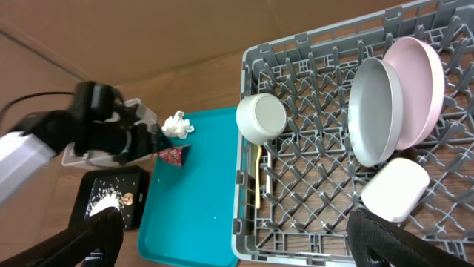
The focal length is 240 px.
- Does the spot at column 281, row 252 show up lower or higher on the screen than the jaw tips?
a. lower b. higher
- a. lower
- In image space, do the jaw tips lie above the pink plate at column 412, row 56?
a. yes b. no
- b. no
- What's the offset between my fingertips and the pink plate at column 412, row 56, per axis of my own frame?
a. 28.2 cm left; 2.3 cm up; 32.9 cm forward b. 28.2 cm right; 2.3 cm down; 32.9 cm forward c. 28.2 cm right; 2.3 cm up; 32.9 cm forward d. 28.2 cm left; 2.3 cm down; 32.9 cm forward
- c. 28.2 cm right; 2.3 cm up; 32.9 cm forward
